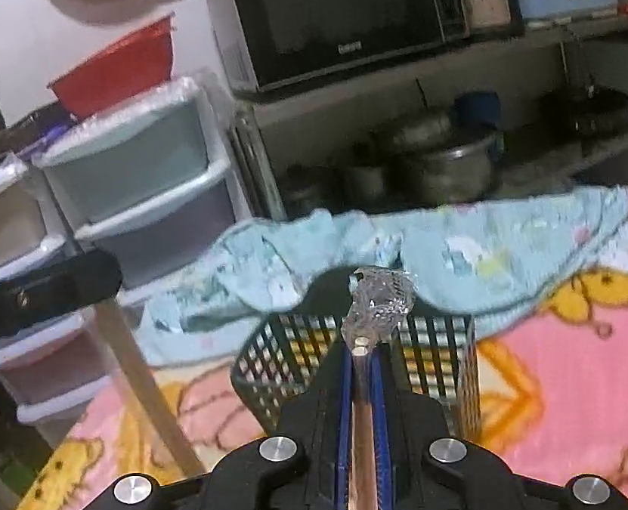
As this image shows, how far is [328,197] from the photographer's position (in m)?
1.15

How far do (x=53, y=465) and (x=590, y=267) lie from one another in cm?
68.7

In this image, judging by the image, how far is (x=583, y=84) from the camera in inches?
51.57

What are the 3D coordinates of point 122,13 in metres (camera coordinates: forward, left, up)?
(0.952, 0.481, 0.578)

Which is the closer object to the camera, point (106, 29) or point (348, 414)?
point (348, 414)

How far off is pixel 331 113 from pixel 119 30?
23.67 inches

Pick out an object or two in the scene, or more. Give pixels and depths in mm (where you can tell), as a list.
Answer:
- wooden stick (146, 383)
- clear plastic-wrapped chopstick (365, 504)
- crumpled pale-blue cloth (463, 247): 553 mm

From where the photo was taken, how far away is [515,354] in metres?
0.41

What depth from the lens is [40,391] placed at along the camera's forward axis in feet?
2.96

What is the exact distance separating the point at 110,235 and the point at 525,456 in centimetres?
79.9

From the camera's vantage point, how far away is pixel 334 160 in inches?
47.14

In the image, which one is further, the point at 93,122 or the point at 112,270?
the point at 93,122

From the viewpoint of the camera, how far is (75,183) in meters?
0.79

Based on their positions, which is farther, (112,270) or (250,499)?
(112,270)

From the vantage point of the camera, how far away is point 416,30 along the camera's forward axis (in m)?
0.82

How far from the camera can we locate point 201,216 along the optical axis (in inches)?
35.16

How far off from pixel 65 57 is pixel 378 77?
2.490 ft

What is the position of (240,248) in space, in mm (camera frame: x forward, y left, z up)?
(768, 122, 11)
